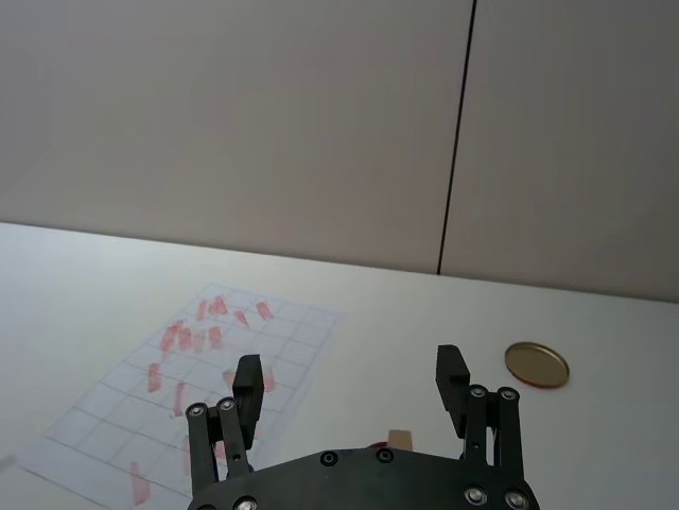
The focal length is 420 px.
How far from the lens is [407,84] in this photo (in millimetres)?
484

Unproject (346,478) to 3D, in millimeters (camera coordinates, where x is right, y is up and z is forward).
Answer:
(2, -57, 107)

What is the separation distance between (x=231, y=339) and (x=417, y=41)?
0.396m

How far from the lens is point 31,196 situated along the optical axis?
0.710 metres

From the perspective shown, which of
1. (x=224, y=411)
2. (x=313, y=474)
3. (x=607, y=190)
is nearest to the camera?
(x=313, y=474)

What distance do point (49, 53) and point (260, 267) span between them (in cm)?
41.4

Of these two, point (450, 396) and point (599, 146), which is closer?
point (450, 396)

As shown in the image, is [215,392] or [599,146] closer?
[215,392]

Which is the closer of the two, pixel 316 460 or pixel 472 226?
pixel 316 460

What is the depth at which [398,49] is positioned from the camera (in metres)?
0.469

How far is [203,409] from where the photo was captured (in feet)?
0.482

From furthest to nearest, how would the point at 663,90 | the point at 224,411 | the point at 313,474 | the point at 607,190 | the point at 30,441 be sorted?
the point at 607,190
the point at 663,90
the point at 30,441
the point at 224,411
the point at 313,474

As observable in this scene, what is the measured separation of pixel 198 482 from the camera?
0.123 meters

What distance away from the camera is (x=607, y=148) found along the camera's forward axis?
1.529 feet

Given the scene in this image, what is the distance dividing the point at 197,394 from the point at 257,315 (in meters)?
0.129

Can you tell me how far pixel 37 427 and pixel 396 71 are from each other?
1.703ft

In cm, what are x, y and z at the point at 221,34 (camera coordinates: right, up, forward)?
(-14.1, 27.0, 50.7)

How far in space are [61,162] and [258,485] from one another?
72.5cm

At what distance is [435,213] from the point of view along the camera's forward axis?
55.3 cm

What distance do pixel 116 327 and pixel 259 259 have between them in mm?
214

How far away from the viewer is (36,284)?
0.577 meters

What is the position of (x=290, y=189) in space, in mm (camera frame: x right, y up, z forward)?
(-66, 92, 588)

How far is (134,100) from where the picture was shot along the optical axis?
0.579 meters
